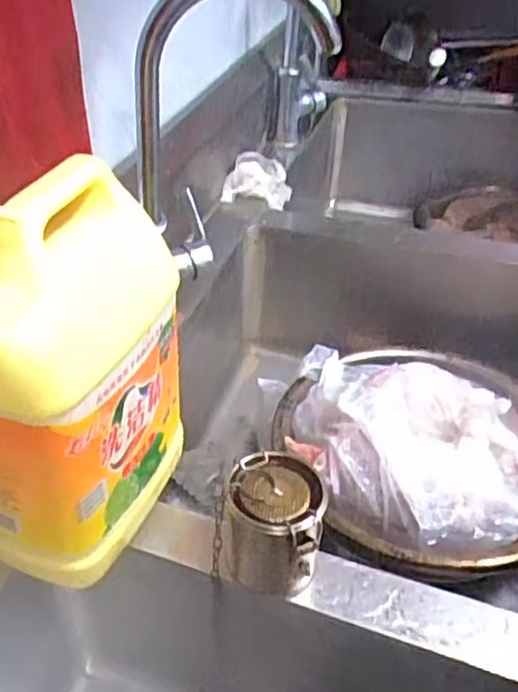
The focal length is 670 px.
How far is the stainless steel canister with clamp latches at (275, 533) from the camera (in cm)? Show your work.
Endpoints: (275, 451), (275, 596)
Physical size ≈ 11.0 cm
Size in the image = 596 − 451 = 145 px
Distance from the camera = focal length × physical size ÷ size in the image = 670 × 11.0 ÷ 145 = 50.8 cm
